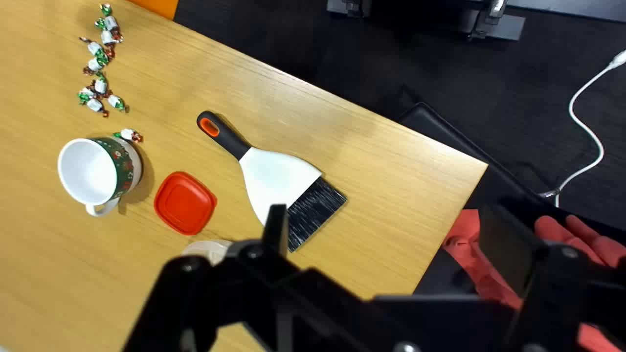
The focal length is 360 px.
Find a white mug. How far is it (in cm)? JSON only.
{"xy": [90, 171], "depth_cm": 69.1}
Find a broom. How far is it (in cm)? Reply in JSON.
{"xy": [272, 176], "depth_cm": 64.9}
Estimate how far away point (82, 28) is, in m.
0.663
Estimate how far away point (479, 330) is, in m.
0.084
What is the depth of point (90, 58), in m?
0.676
